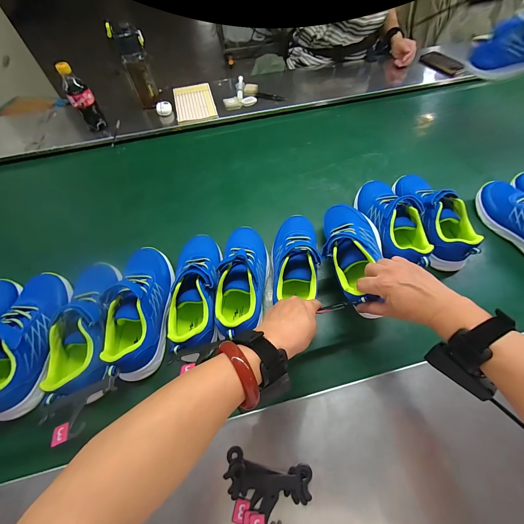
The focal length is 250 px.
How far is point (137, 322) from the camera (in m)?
0.40
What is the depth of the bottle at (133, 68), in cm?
75.5
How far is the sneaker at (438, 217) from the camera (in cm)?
53.0
